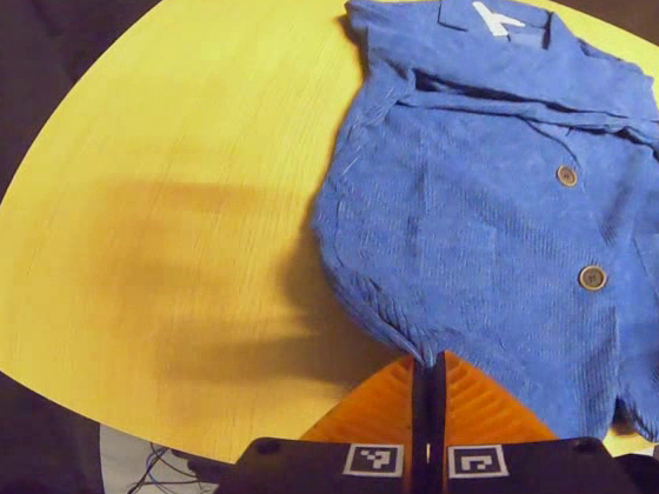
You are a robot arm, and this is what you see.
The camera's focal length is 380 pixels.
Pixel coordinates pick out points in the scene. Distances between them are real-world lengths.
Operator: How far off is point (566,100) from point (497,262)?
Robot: 212 mm
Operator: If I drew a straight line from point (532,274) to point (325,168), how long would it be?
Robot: 176 mm
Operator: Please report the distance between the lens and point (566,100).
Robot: 281 mm
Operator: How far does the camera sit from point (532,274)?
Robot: 224 mm
